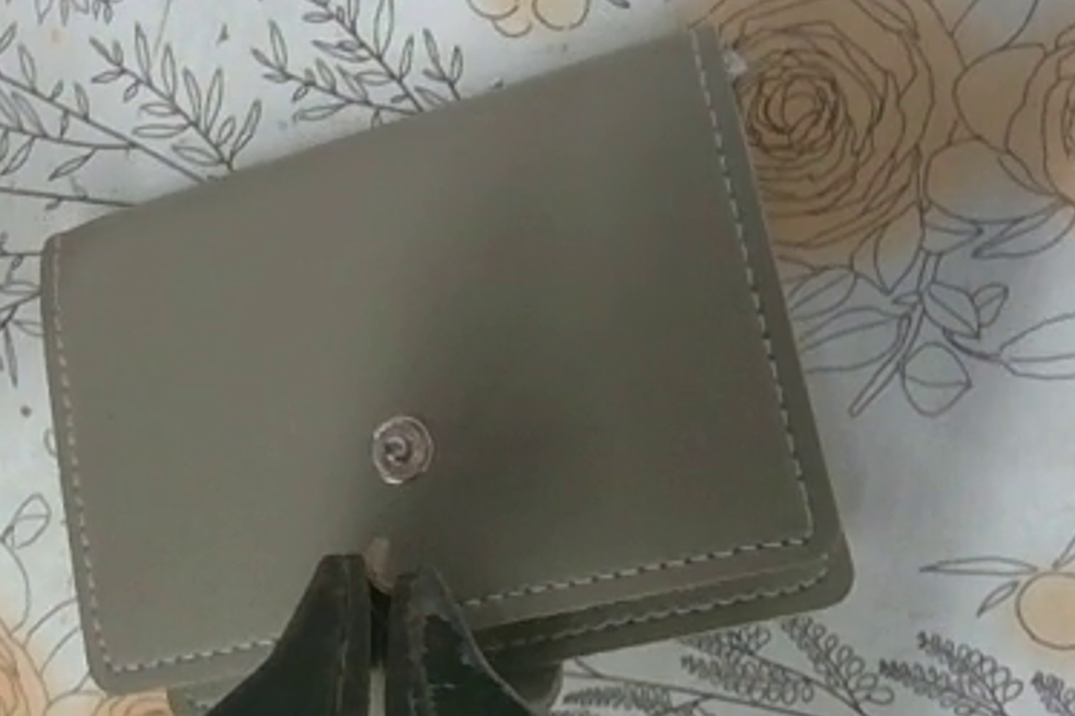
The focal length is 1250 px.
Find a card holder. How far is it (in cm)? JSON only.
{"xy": [426, 343], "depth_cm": 16.4}
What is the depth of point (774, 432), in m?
0.150
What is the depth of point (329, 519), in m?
0.166
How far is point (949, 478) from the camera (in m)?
0.172
